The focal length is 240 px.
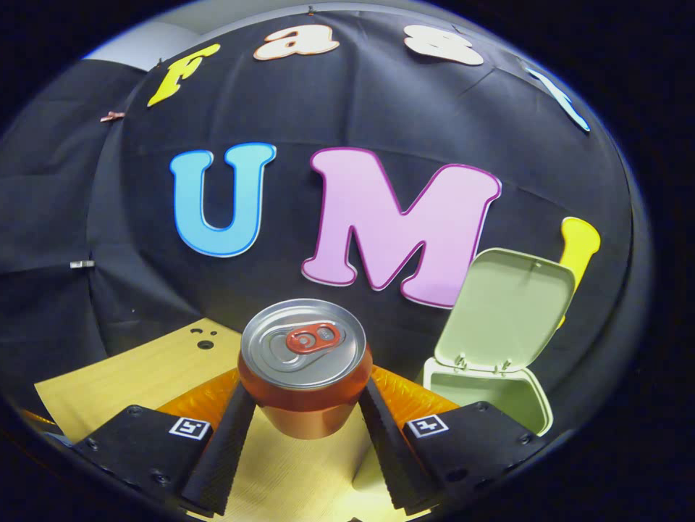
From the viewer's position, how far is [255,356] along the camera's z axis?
78mm

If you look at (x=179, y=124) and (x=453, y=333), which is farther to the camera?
(x=179, y=124)

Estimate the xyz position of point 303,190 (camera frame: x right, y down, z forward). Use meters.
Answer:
(-0.078, -0.151, 0.414)

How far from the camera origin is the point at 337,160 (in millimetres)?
381

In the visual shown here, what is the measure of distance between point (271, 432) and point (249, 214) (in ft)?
1.701

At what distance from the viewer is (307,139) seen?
38.0cm

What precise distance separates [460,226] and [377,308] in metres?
0.241

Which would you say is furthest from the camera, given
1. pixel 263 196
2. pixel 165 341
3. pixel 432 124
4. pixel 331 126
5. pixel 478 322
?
pixel 165 341

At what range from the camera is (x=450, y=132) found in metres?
0.325

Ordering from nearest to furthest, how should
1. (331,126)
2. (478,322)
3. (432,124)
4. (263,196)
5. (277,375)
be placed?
(277,375) < (478,322) < (432,124) < (331,126) < (263,196)

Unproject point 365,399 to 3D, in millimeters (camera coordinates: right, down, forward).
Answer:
(13, 79, 100)

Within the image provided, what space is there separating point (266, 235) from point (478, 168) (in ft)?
1.448

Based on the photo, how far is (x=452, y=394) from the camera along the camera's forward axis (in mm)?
286

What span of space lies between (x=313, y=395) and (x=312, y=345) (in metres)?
0.023

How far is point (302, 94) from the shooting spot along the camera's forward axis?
34.8cm

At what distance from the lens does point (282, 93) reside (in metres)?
0.351

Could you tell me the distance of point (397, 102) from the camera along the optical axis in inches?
12.85

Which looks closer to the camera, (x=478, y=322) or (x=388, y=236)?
(x=478, y=322)

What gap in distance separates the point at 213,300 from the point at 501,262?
27.70 inches

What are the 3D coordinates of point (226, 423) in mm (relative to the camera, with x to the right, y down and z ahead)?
(-43, 72, 59)

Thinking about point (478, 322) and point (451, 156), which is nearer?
point (478, 322)

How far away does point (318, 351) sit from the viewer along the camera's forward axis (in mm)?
82

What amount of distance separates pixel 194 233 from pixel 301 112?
0.400 m
